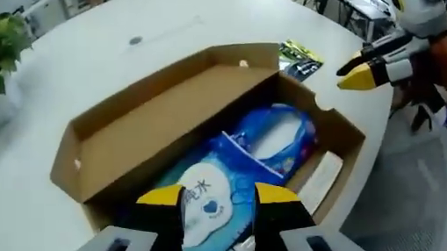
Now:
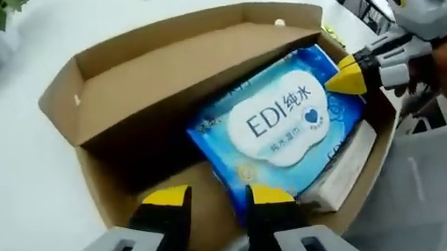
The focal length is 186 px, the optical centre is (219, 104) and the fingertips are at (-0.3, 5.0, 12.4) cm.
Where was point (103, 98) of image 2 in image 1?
[99, 159]
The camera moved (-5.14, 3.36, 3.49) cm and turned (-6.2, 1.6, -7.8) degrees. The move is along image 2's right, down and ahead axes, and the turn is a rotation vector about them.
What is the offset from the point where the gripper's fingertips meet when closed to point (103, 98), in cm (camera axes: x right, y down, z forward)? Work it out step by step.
In image 1: (99, 159)
Lens distortion: too large to triangulate
Depth ~ 14.2 cm
Right of the camera ~ -10.3 cm
Down from the camera ~ -0.5 cm
Offset = (right, down, depth) - fingertips = (-10.3, -0.5, 14.2) - (-0.3, 5.0, 12.4) = (-10.0, -5.5, 1.8) cm
Between the fingers? no
